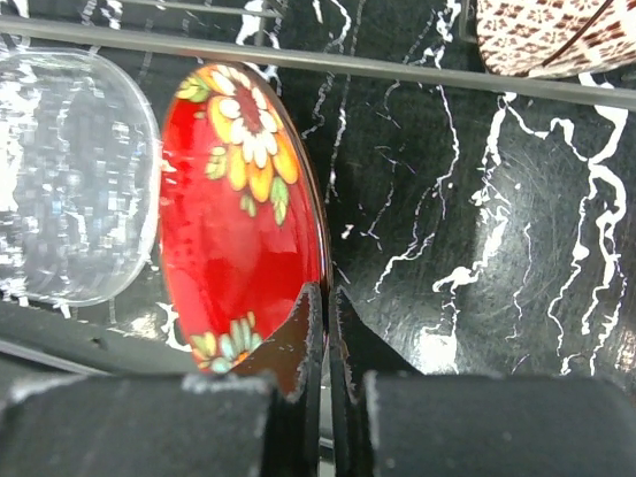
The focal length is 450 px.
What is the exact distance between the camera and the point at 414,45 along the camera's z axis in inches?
8.64

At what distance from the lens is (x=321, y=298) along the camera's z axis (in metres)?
0.131

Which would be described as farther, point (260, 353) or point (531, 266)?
point (531, 266)

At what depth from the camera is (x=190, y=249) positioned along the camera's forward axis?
8.54 inches

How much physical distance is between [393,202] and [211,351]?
0.115 metres

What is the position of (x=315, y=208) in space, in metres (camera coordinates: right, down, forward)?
(-0.001, -0.010, 0.146)

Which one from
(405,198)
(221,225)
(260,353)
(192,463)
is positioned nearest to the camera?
(192,463)

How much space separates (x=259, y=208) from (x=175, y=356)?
5.70 inches

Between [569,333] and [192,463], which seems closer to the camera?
[192,463]

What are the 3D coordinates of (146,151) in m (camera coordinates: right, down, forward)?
(-0.100, -0.051, 0.265)

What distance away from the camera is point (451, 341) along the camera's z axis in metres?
0.232

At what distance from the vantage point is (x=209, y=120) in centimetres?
19.5

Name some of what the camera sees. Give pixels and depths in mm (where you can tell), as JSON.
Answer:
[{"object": "black marbled desk", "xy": [477, 256], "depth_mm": 223}, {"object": "round red floral plate", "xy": [236, 210], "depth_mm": 193}, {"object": "thin silver wire dish rack", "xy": [443, 75]}]

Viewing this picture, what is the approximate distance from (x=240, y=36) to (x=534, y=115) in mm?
156

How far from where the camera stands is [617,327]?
21.0 cm

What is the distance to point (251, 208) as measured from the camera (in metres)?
0.185

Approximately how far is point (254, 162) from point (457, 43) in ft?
0.387

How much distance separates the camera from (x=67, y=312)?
0.964ft
